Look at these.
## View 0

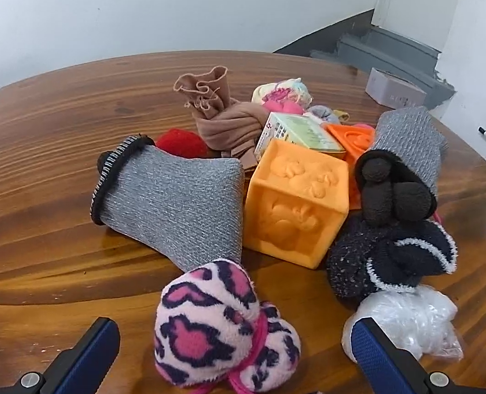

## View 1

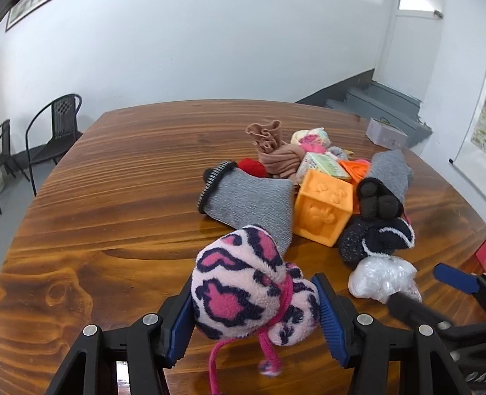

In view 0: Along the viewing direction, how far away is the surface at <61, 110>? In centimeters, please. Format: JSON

{"value_cm": 32.2}

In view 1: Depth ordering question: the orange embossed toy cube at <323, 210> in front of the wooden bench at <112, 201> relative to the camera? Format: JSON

{"value": true}

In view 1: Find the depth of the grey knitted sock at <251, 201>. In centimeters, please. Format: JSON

{"value_cm": 20.4}

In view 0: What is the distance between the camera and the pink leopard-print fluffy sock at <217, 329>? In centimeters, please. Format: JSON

{"value_cm": 9.4}

